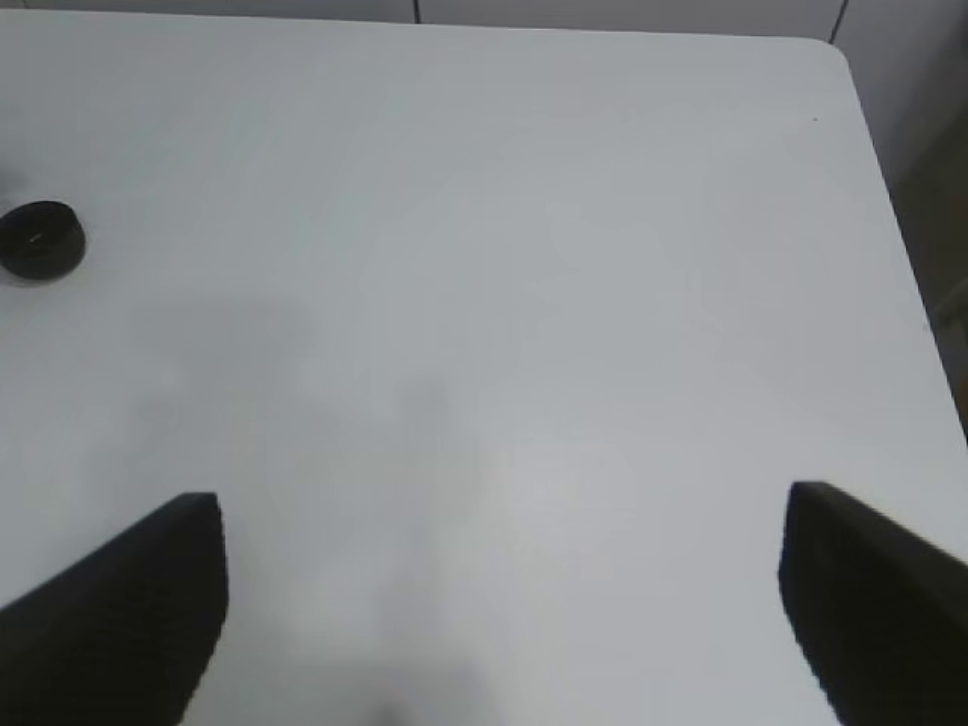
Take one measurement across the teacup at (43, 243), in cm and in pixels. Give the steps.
True size ≈ 5.8 cm
Opposite edges: (43, 201), (43, 282)
Apparent size = 282 − 201 = 81 px
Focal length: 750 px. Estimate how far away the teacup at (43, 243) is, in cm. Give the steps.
Distance from the camera = focal length × true size ÷ apparent size = 750 × 5.8 ÷ 81 = 53.7 cm
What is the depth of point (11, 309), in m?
0.49
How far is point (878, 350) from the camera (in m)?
0.51
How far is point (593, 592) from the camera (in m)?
0.40
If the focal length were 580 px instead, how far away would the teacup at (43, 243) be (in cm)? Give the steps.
Distance from the camera = focal length × true size ÷ apparent size = 580 × 5.8 ÷ 81 = 41.5 cm
